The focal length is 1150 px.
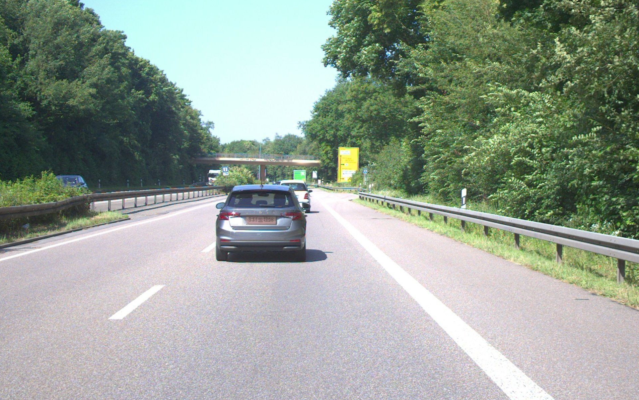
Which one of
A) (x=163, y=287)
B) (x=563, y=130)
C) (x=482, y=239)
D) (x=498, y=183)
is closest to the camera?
(x=163, y=287)

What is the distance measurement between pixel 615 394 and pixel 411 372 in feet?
5.49

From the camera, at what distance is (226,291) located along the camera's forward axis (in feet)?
51.9

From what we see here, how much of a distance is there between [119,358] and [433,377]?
8.91 feet

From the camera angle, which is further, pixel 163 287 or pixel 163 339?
pixel 163 287

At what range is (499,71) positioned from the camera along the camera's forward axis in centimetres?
3101

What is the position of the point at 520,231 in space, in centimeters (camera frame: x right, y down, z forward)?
(486, 76, 2772)

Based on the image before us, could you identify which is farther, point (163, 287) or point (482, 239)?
point (482, 239)

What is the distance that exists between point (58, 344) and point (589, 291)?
8013 millimetres

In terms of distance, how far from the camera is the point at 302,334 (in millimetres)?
11479

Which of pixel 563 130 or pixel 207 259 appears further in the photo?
pixel 563 130

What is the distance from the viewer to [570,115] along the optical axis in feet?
83.9

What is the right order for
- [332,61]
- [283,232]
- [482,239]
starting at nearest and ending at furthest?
[283,232] < [482,239] < [332,61]

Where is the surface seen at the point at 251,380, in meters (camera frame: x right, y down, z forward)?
(-0.52, 1.37, 8.80)

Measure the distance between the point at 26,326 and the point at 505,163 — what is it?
19688 mm

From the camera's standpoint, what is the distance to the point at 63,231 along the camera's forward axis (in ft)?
102

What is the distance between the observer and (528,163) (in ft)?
97.3

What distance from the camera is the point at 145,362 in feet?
31.5

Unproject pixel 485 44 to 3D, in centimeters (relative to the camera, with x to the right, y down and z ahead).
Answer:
(528, -491, 3645)

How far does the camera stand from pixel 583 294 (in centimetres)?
1539

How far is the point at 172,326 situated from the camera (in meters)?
11.9

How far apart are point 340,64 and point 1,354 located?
153 feet

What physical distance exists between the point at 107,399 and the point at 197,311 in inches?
208
